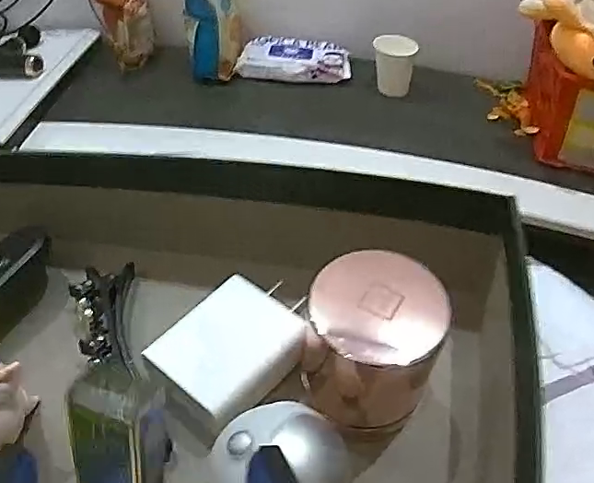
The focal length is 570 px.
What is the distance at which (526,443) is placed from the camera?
148 millimetres

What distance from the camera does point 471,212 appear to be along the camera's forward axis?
21.2 cm

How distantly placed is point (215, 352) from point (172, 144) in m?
0.688

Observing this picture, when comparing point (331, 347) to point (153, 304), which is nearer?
point (331, 347)

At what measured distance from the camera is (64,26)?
1068 mm

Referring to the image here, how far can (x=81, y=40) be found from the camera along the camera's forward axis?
1040mm

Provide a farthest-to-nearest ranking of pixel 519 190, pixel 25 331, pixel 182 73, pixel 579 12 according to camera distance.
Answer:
pixel 182 73 → pixel 519 190 → pixel 579 12 → pixel 25 331

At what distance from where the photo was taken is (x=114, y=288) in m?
0.229

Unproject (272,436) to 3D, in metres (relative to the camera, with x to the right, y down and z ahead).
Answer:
(-0.005, 0.052, 0.148)

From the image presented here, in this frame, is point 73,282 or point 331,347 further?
point 73,282

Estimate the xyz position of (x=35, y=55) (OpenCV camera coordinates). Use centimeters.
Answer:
(-45.1, -35.3, 92.0)

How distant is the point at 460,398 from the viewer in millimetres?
209

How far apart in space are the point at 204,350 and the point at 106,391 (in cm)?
4.9

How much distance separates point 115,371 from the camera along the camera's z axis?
16.3 centimetres

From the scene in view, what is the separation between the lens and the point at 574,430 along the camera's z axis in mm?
199

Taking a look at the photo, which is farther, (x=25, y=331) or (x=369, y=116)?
(x=369, y=116)

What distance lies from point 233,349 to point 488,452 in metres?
0.097

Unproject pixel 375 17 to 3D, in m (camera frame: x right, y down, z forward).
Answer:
(0.161, -0.404, 0.978)

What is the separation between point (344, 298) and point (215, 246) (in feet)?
0.271

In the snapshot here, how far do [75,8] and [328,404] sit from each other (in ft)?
3.615

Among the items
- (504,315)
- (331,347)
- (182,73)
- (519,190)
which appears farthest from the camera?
(182,73)

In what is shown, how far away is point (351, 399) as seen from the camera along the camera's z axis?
17.4cm

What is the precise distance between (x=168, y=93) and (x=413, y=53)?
1.371 ft
